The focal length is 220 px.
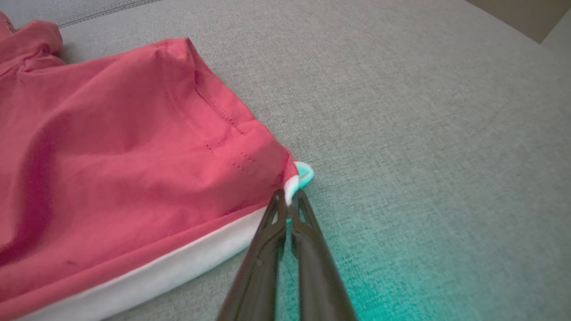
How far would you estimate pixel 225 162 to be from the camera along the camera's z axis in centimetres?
10.4

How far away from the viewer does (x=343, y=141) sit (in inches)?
4.63

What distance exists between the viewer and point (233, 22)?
7.21 inches

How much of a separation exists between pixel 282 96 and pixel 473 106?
0.382ft

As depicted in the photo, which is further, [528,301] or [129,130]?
[129,130]

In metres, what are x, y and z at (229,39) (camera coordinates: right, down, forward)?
(-0.044, -0.108, 0.169)

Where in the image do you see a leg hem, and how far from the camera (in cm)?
(294, 180), 9.7 cm

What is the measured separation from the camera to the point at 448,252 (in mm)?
91

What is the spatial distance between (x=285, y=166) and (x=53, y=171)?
0.113 metres

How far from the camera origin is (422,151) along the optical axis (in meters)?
0.115

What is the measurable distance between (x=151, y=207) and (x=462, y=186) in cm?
14.8

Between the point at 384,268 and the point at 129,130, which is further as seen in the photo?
the point at 129,130

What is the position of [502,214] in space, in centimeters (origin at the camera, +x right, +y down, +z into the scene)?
(10.0, 1.7, 9.8)

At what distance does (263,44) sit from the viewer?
0.536 feet

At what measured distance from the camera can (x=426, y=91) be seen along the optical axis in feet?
0.449

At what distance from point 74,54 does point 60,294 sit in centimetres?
18.6

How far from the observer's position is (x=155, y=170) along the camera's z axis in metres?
0.103

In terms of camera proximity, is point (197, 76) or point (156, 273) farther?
point (197, 76)
